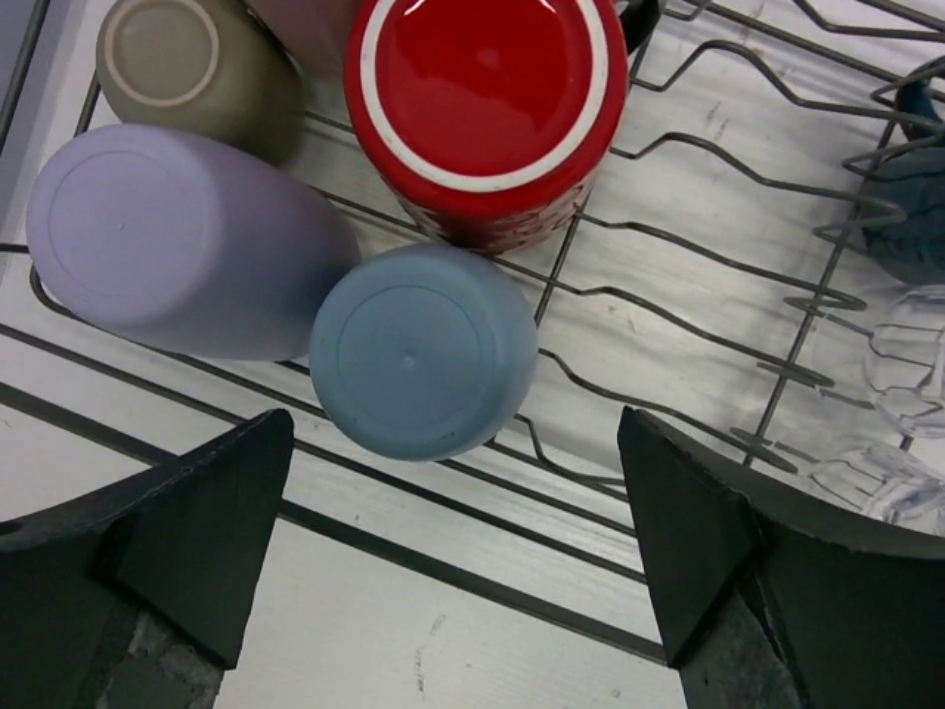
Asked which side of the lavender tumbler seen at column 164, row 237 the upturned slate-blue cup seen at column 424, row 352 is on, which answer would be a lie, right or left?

left

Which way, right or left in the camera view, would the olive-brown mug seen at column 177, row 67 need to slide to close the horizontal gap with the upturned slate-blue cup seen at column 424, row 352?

right

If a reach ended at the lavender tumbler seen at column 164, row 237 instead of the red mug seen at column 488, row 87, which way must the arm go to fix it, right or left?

right

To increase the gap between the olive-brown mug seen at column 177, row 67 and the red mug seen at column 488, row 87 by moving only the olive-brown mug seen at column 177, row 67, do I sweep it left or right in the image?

left

